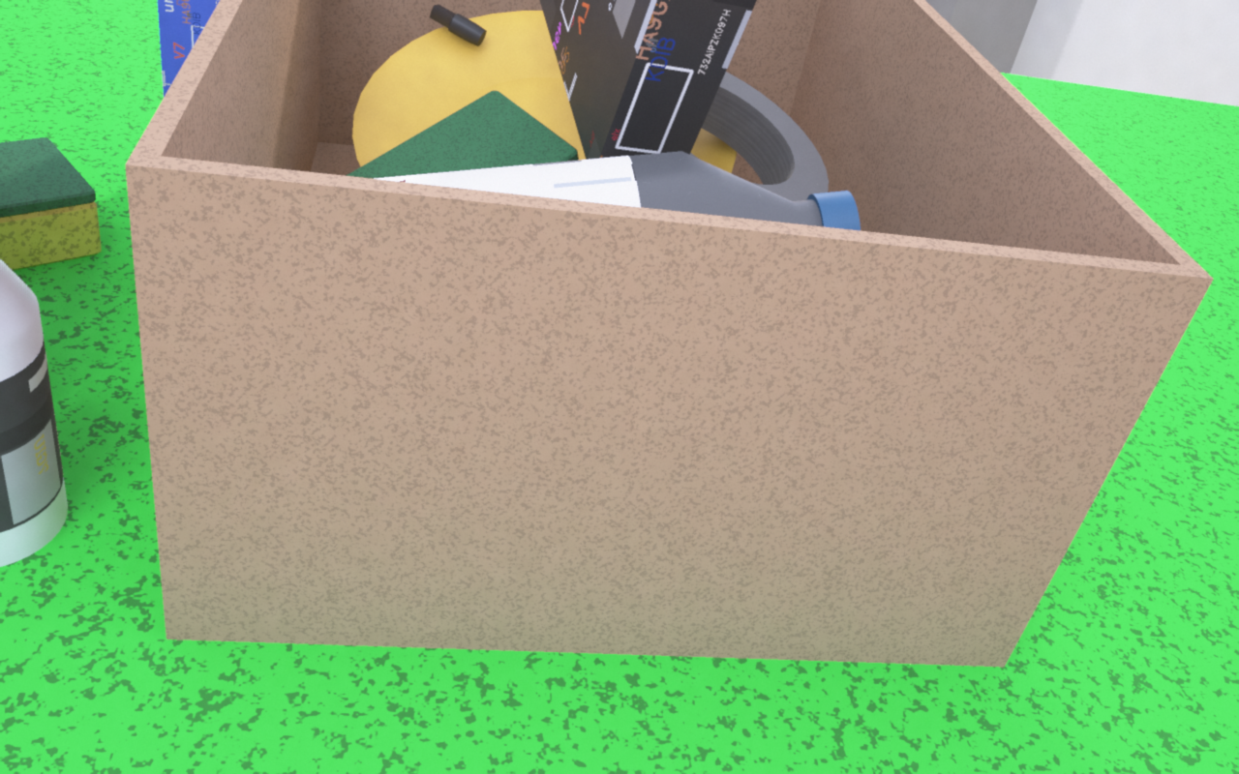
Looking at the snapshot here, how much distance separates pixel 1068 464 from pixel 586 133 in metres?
0.221

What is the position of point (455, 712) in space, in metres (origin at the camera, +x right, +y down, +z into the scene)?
(-0.053, 0.106, 0.368)

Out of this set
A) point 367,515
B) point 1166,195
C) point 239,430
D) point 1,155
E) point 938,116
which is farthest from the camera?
point 1166,195

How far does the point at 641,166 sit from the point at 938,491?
0.147 meters

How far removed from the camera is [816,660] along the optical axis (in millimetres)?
413

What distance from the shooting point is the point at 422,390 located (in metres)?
0.325

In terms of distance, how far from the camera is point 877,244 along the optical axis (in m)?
0.312

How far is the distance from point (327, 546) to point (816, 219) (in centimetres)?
20.1

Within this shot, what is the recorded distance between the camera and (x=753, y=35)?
67.8 cm

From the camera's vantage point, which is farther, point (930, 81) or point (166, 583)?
point (930, 81)

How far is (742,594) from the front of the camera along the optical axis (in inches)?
15.30

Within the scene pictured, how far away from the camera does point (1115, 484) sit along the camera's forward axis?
1.767 ft

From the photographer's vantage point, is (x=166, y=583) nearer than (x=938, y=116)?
Yes

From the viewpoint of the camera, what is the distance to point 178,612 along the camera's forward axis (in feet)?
1.200

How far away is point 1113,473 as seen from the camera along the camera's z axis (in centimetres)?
54.6

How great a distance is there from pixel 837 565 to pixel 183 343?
22.0 centimetres

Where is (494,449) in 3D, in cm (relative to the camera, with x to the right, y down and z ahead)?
(-3.8, 1.9, 34.0)

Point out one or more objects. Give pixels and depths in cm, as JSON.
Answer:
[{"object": "plug", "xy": [459, 25], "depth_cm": 60.1}]
